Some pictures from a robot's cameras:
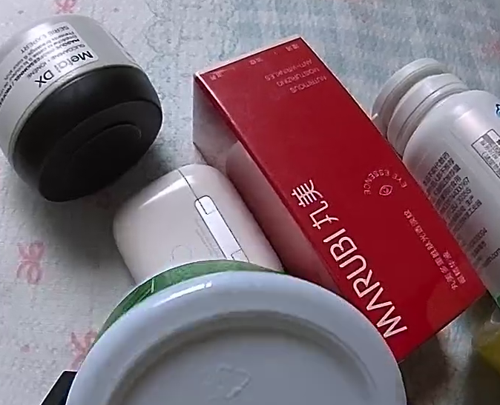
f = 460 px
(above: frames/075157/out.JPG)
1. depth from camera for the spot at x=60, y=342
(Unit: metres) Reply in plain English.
Maybe 0.133 m.
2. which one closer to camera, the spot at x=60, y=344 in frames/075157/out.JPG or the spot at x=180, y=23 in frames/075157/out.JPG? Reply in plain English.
Pretty sure it's the spot at x=60, y=344 in frames/075157/out.JPG.
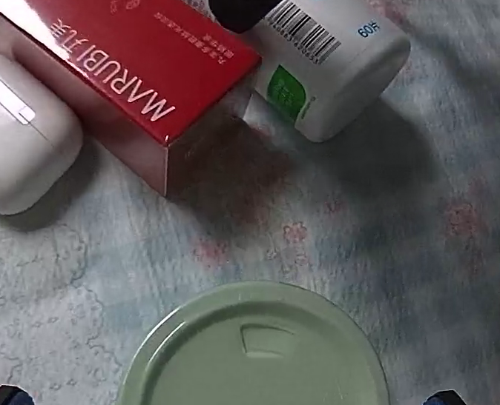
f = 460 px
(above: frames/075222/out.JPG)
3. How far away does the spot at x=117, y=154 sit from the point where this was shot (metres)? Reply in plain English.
0.145 m, roughly.
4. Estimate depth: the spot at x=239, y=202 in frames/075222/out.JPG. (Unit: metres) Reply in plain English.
About 0.147 m from the camera.
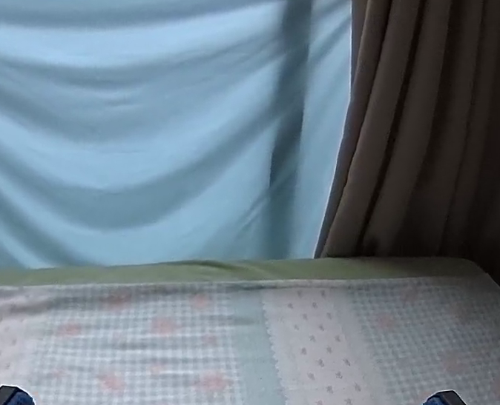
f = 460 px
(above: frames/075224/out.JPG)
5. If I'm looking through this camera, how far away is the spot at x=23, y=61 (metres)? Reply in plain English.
About 1.046 m from the camera.
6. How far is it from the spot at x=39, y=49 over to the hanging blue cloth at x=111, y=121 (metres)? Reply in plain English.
Best guess: 0.284 m.
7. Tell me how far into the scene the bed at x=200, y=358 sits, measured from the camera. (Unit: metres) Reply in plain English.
Estimated at 0.804 m.
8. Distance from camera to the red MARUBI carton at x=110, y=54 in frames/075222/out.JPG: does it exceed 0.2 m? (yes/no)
no
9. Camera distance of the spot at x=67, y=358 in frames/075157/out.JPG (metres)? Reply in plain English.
About 0.131 m.
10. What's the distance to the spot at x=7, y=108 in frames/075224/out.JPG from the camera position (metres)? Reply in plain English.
The depth is 1.088 m.
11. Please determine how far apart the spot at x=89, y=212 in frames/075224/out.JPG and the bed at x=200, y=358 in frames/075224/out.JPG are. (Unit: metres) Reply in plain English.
Roughly 0.618 m.
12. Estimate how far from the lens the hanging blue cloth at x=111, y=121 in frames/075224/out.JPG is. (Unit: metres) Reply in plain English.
It's about 1.153 m away.
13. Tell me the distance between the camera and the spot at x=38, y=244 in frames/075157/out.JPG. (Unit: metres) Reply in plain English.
About 0.150 m from the camera.
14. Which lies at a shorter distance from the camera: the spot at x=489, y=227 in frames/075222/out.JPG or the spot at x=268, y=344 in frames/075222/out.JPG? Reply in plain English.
The spot at x=268, y=344 in frames/075222/out.JPG is nearer the lens.
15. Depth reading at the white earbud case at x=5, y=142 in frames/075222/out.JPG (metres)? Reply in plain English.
It's roughly 0.127 m from the lens.
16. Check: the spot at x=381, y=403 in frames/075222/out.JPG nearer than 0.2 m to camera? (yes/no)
yes
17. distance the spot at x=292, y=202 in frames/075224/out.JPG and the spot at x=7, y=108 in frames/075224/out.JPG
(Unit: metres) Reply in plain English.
The distance is about 0.843 m.
